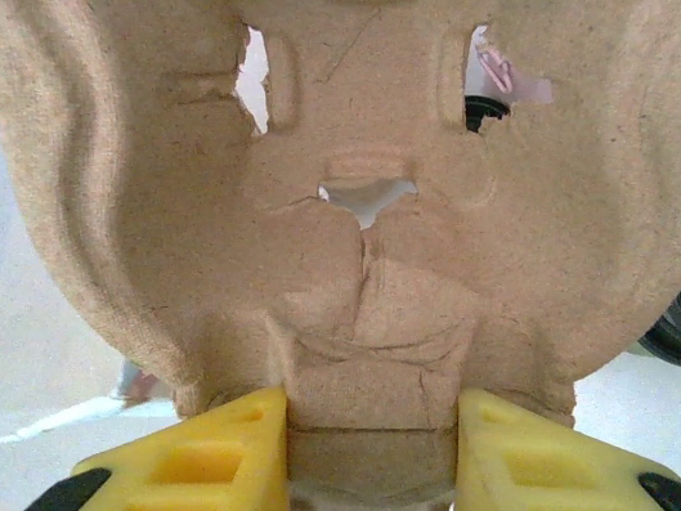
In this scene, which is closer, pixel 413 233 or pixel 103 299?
pixel 103 299

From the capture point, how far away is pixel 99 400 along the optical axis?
48.2 cm

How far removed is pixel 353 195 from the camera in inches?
4.61

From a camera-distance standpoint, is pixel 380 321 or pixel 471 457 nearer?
pixel 471 457

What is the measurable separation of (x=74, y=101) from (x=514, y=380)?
8.7cm

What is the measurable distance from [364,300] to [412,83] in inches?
1.93

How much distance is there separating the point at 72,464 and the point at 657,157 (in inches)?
21.04

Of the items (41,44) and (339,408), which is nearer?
(41,44)

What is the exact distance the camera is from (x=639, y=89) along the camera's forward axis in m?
0.067

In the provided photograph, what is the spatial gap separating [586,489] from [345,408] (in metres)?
0.040

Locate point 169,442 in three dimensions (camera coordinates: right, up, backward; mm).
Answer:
(-24, -26, -74)

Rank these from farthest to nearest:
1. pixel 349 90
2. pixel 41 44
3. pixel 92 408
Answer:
pixel 92 408 → pixel 349 90 → pixel 41 44

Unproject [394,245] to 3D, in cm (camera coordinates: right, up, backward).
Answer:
(1.1, 0.2, -10.2)

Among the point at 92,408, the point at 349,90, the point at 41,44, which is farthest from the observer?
the point at 92,408

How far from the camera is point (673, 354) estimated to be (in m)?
0.299

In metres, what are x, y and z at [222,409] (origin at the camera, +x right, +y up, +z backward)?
(-0.019, -0.025, -0.084)

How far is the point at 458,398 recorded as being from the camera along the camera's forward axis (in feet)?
0.284

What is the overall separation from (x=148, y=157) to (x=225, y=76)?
0.026 meters

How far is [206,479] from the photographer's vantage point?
7.5 centimetres

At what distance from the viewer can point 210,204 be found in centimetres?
10.2

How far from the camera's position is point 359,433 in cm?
9.0

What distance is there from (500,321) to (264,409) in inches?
1.77

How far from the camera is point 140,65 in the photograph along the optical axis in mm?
79
